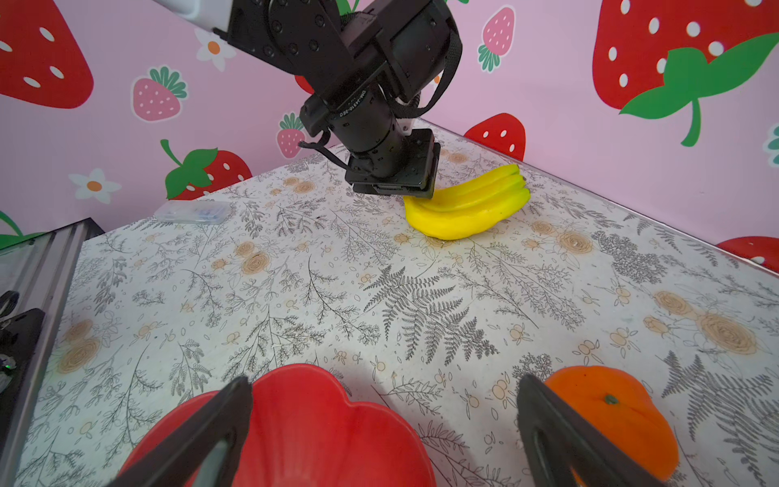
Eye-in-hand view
Q: To guard the black cylindrical motor housing located at (363, 116) against a sideways collision with the orange located at (611, 409), on which side of the black cylindrical motor housing located at (363, 116) should a bumper go, left or right?
A: Right.
Q: In a selfie-style mirrored version of this photo, is the orange located at (611, 409) on the right side?
A: No.
